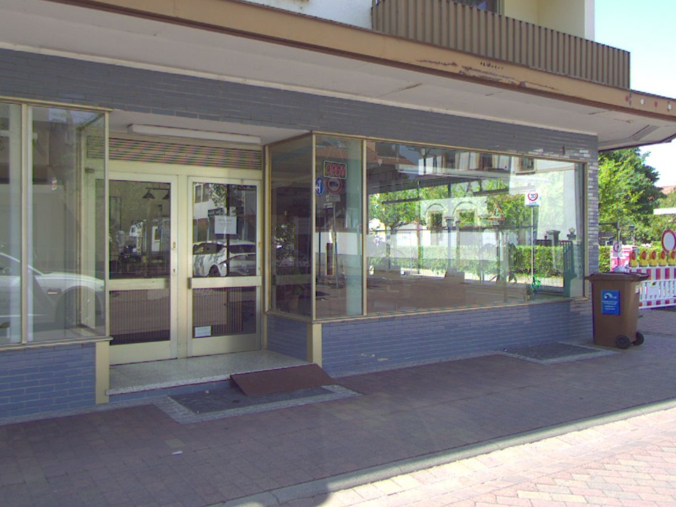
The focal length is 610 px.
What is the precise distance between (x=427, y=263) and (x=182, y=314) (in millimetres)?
23322

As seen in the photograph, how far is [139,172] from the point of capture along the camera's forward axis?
6744mm

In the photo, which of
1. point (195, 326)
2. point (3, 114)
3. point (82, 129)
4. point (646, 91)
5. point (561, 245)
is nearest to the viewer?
point (3, 114)

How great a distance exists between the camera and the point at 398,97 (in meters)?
7.62

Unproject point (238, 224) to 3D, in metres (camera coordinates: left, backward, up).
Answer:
(1.72, -10.31, 0.47)

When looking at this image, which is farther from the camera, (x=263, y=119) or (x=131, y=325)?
(x=131, y=325)

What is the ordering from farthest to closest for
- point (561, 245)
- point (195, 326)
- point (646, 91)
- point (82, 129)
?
point (561, 245) > point (646, 91) > point (195, 326) > point (82, 129)

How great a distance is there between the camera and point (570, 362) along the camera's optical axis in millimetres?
7856

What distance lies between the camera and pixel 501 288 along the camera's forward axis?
11.1 m

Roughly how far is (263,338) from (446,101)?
12.2 feet

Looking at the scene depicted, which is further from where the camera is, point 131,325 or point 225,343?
point 131,325

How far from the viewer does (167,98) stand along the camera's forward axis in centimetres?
578

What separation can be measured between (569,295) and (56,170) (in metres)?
7.74

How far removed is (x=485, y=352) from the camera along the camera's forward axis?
8.18 m

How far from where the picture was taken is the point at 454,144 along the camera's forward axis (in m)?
8.25

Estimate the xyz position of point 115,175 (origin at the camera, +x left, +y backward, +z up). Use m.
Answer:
(2.51, -6.56, 0.85)

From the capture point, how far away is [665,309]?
46.4ft

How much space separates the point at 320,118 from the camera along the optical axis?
7012 millimetres

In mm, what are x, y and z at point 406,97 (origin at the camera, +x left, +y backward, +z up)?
(-827, -7600, 1858)

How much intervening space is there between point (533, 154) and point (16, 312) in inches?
295

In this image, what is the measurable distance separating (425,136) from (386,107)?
687 millimetres

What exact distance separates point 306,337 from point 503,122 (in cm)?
431

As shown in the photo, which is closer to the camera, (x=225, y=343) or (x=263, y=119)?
(x=263, y=119)
